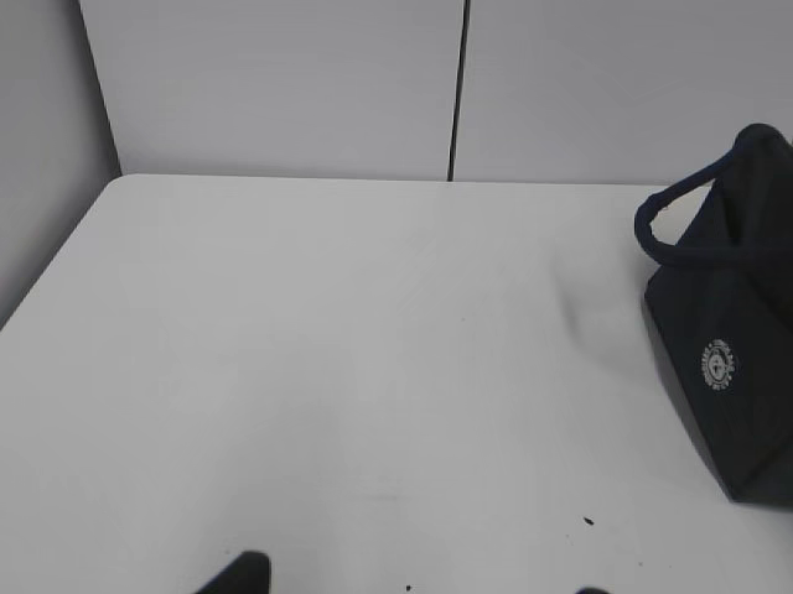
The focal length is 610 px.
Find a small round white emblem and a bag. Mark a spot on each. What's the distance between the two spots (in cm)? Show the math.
Small round white emblem: pixel (719, 366), depth ≈ 39.7 cm
Bag: pixel (731, 335), depth ≈ 38.4 cm
Difference across the image ≈ 2.1 cm
Depth difference = 39.7 − 38.4 = 1.3 cm
Total distance = √(difference across the image² + depth difference²) = √(2.1² + 1.3²) = 2.5 cm
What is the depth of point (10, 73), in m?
0.554
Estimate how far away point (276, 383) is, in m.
0.464
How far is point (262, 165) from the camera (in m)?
0.715
